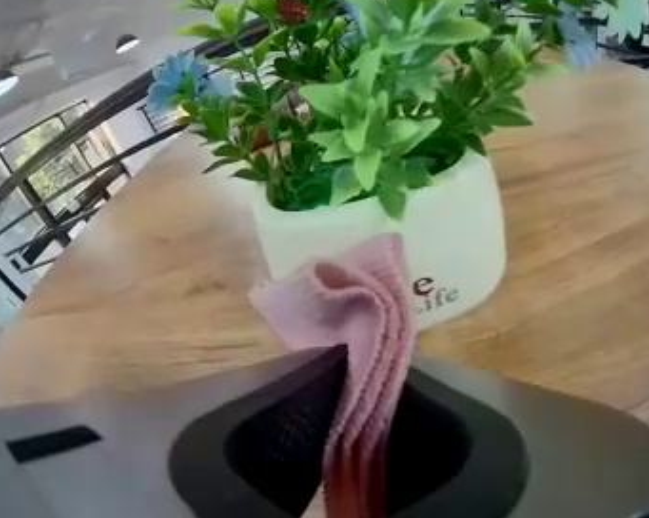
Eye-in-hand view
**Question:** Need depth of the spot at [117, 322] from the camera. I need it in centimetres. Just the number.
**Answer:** 22.0

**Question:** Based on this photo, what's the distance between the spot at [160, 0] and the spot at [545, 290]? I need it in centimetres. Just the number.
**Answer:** 630.6

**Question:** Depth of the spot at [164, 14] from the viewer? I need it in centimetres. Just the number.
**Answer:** 376.5

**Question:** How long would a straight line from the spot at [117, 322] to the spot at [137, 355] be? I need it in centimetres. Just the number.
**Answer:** 5.5

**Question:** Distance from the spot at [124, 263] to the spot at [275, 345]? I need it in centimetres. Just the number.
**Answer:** 22.8

